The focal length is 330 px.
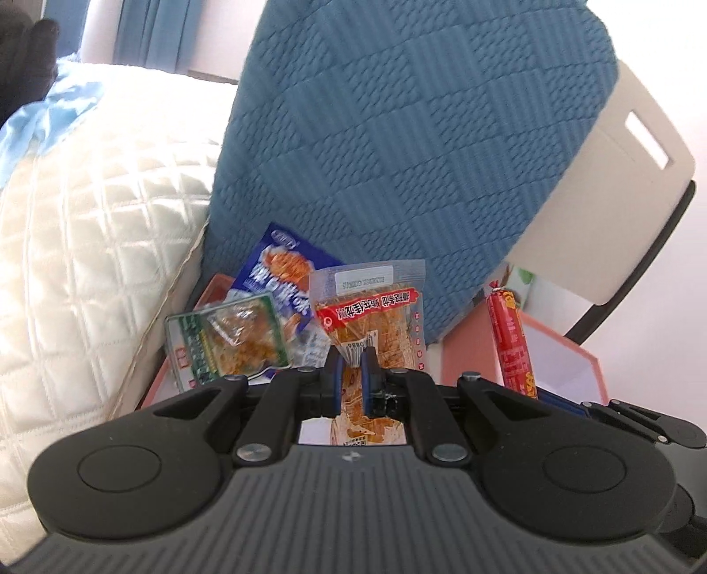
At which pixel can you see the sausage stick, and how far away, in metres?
(511, 340), 0.198 metres

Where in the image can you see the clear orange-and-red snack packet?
[371, 317]

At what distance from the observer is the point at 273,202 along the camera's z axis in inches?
14.41

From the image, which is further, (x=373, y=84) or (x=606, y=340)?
(x=606, y=340)

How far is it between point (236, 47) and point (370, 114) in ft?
6.38

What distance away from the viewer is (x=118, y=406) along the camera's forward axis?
0.687ft

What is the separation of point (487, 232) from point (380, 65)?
21.7cm

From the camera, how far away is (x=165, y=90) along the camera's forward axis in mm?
475

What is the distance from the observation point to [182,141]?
0.38m

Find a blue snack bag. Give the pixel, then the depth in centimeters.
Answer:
(283, 273), 41.7 centimeters

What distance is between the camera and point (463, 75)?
10.16 inches

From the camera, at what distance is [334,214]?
1.209 ft

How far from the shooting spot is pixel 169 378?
0.32 metres

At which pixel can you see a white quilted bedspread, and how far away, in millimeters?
(89,242), 237 millimeters

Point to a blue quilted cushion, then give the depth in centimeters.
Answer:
(398, 154), 31.5 centimeters

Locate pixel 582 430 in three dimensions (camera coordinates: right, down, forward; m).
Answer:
(0.054, 0.036, 0.058)

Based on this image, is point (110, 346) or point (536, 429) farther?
point (110, 346)

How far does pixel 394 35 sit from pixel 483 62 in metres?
0.09

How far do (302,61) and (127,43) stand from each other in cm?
205.9

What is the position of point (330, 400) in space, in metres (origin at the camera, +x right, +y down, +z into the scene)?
(-0.007, 0.036, 0.094)

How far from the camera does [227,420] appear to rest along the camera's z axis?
0.08 metres

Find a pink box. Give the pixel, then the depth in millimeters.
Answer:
(155, 384), 294 millimeters

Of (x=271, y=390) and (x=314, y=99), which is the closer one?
(x=271, y=390)
